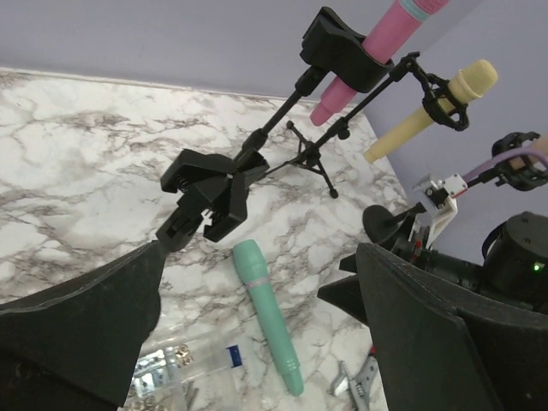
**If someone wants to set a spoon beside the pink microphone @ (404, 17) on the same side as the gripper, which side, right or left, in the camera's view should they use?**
left

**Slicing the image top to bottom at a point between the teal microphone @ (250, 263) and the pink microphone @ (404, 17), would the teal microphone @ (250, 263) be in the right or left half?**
left

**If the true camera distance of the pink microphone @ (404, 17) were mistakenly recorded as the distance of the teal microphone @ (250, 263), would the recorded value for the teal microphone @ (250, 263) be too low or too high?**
too low

